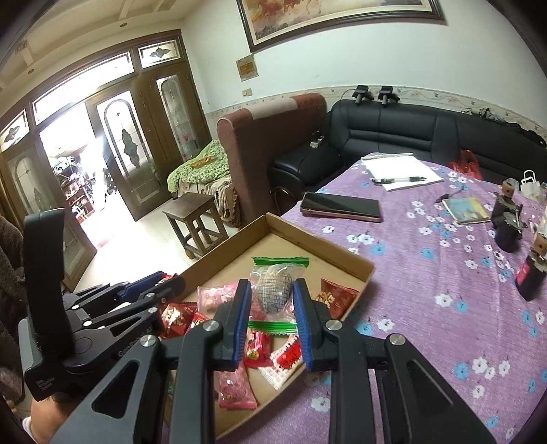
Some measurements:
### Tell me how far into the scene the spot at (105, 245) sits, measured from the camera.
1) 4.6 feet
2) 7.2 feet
2

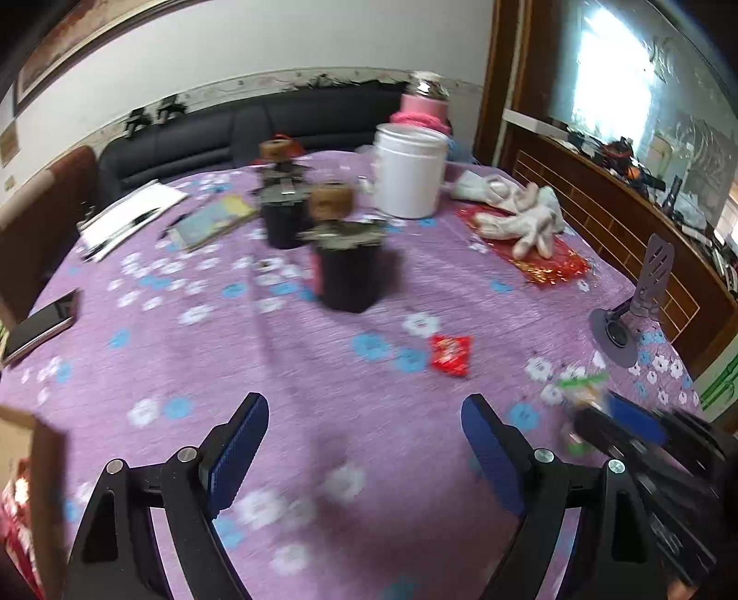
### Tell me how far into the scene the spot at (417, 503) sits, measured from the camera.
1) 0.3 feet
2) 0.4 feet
2

